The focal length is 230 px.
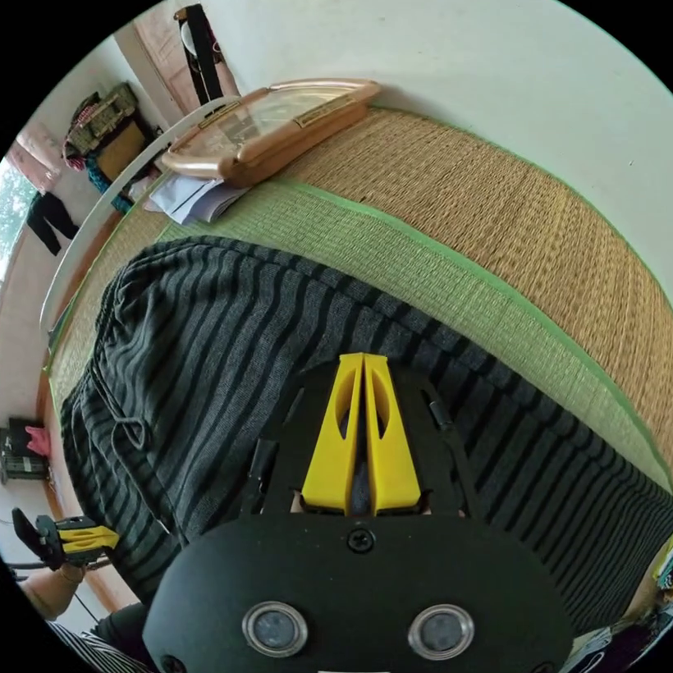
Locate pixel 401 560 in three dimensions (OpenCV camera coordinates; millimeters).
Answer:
(13, 48, 34)

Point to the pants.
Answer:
[211,358]

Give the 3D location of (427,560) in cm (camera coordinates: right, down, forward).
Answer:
(1.9, 4.9, 3.2)

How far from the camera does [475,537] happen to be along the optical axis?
0.112 feet

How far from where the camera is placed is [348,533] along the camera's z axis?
41mm

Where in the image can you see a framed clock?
(268,122)

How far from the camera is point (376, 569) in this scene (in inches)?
1.28

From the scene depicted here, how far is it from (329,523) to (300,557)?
0.036ft

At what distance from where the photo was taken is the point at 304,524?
0.043 m

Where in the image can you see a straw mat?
(540, 233)

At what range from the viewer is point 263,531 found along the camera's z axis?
4.1 cm

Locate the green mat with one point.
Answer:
(424, 267)

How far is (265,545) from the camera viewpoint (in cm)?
3.8

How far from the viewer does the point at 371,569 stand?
33 mm

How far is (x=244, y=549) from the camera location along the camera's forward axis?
3.7 centimetres
